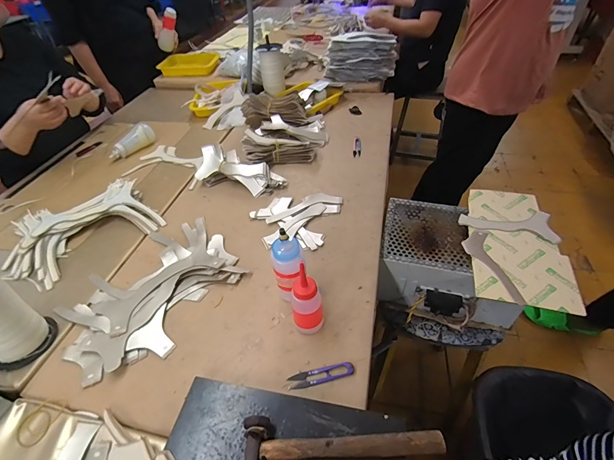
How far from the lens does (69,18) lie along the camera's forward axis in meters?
1.172

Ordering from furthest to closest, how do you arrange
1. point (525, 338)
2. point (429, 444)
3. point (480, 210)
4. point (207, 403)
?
point (525, 338) → point (480, 210) → point (207, 403) → point (429, 444)

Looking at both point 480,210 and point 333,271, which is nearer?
point 333,271

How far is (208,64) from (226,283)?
45.18 inches

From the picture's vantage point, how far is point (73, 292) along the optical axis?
622 millimetres

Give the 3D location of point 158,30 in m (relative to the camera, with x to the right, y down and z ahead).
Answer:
(-0.636, -0.859, 1.368)

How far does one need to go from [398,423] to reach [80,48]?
1.614 m

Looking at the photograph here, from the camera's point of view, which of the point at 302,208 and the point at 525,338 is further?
the point at 525,338

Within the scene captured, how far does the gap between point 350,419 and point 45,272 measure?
0.662m

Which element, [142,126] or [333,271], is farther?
[142,126]

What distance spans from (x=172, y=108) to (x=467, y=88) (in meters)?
1.035

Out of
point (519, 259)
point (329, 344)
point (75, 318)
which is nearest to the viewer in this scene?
point (329, 344)

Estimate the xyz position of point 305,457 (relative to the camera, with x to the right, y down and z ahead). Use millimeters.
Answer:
(-2, 270, 378)

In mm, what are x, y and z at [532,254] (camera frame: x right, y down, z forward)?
(454, 48, 639)

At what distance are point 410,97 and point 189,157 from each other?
1493mm

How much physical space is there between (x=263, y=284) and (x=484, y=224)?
0.500 meters

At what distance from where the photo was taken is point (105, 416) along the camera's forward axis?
456 mm

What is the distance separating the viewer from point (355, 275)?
0.609 meters

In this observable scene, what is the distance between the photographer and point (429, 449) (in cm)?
37.9

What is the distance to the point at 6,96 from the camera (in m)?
0.931

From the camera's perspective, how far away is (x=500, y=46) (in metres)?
0.903

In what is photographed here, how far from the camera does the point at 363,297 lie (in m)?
0.576

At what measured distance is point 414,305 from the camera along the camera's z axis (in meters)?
0.719
